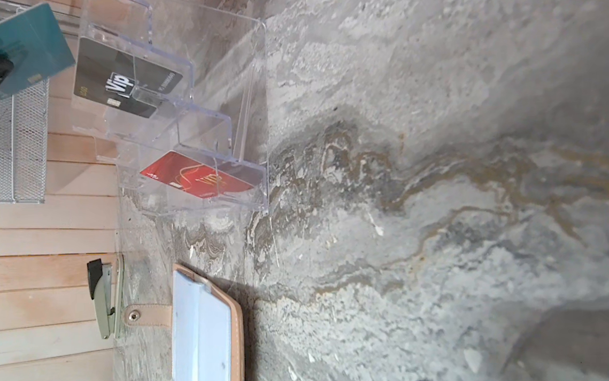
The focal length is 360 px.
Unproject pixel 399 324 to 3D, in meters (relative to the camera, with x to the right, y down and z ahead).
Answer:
(0.031, 0.044, 0.133)

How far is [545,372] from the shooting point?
100 mm

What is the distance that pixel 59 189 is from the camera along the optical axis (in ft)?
2.211

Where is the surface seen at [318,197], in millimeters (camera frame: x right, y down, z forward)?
(5, 3, 169)

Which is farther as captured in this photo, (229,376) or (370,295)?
(229,376)

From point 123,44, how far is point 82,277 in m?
0.701

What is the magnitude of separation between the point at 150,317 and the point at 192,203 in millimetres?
121

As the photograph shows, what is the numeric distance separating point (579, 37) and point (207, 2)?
26.2 cm

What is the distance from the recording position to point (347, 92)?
15.7cm

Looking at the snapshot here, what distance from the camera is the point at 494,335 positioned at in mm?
110

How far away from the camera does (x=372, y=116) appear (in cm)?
14.6

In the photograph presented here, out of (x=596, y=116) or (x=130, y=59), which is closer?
(x=596, y=116)

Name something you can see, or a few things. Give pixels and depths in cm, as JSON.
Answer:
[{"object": "teal-blue plastic card", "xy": [22, 44], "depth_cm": 16.1}]

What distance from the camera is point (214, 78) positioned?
272 millimetres

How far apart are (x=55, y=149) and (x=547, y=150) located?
2.678 ft

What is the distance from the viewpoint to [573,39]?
0.326 ft

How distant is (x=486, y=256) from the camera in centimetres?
11.2

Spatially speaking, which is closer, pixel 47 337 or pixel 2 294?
pixel 2 294
